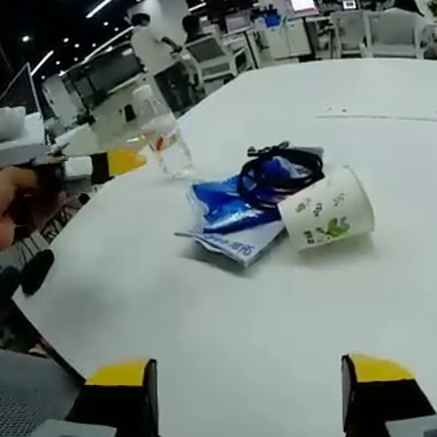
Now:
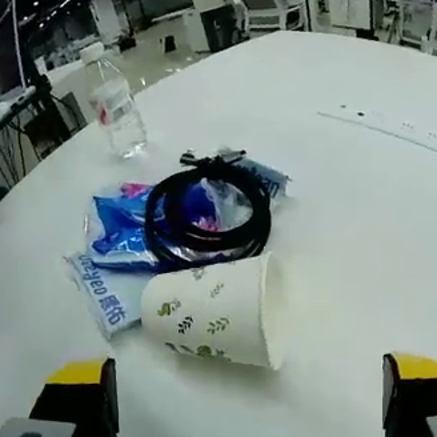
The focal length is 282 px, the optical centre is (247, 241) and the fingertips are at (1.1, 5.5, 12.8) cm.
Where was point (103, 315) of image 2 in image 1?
[236, 252]
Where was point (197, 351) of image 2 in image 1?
[327, 228]
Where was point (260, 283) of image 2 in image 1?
[352, 173]
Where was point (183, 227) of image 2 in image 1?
[272, 186]
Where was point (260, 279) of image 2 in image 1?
[351, 172]
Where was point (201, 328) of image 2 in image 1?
[329, 205]
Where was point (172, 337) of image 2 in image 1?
[309, 224]
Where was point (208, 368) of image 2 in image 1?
[327, 255]
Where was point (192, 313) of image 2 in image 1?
[320, 199]
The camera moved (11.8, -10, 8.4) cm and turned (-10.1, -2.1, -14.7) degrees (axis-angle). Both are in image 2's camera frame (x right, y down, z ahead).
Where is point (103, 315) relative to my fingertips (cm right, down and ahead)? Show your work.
Same point in image 1: (236, 252)
Lens distortion: too large to triangulate
Depth ≈ 19.9 cm
Right of the camera ≈ -11.5 cm
Down from the camera ≈ 5.9 cm
Offset = (right, down, depth) − fingertips = (-11.5, 5.9, 19.9) − (1.1, 5.5, 12.8) = (-12.6, 0.4, 7.1) cm
Would the fingertips close on that exact spot? no
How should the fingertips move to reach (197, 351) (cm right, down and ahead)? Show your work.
Same point in image 1: (327, 228)
Lens distortion: small
Corrected for the turn = (327, 228) rotated by (10.1, 2.1, 14.7) degrees = (347, 200)
Parallax in y = 200 − 351 = -151 px
Pixels from centre = 200 − 241 = -41 px
Depth = (focal length × move down − pixels from centre × move ahead) ÷ parallax = (282 × (-10) − (-41) × 8.4) ÷ (-151) = (-2820 − (-344.4)) ÷ (-151) = -2475.6 ÷ (-151) = 16.4 cm
Right of the camera ≈ -3.1 cm
Down from the camera ≈ 6.8 cm
Offset = (right, down, depth) − fingertips = (-3.1, 6.8, 16.4) − (1.1, 5.5, 12.8) = (-4.2, 1.3, 3.6) cm
Would the fingertips close on that exact spot? no
